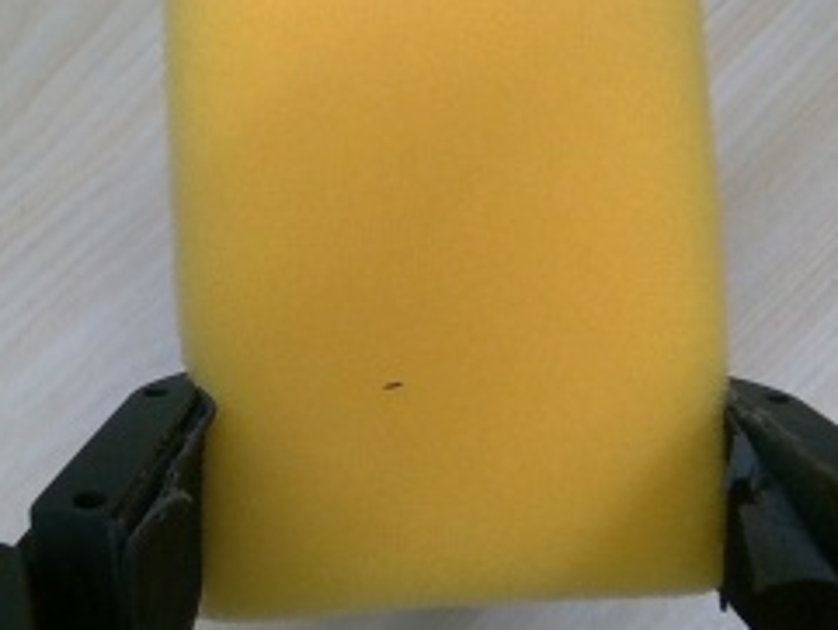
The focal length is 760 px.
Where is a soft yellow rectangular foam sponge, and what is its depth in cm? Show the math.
Location: (446, 193)
Opposite edges: (179, 295), (717, 265)
Size in the image = √((717 − 179)² + (295 − 265)²) = 539 px
True size ≈ 6.7 cm
Distance = focal length × true size / size in the image = 760 × 6.7 / 539 = 9.4 cm
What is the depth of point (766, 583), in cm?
7.3
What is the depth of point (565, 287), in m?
0.091
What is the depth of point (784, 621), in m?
0.076
